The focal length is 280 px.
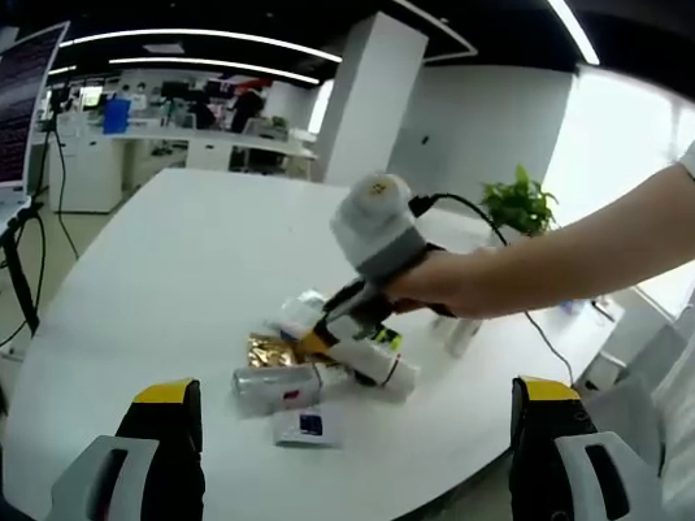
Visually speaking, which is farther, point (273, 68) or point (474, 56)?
point (273, 68)

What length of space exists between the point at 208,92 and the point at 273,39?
1427 millimetres

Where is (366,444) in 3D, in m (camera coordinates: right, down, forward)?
(0.018, 0.175, 0.219)

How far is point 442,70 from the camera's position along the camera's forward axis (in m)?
2.859

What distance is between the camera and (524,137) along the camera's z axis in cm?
207.5

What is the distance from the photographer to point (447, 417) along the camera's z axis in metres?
0.266

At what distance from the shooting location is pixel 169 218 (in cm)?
51.5

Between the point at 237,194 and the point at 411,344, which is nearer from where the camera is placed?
the point at 411,344

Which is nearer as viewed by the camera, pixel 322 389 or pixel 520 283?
pixel 520 283

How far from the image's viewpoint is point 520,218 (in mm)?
887

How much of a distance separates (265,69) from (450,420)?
6337 mm

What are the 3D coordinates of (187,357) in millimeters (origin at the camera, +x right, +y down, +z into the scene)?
(-172, 104, 247)

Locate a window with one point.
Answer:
[615,140]

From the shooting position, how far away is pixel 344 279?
49.4 centimetres

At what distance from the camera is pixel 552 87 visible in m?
1.697

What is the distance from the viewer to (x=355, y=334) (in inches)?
9.71

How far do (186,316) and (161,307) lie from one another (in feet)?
0.132

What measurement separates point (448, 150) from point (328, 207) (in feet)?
8.467
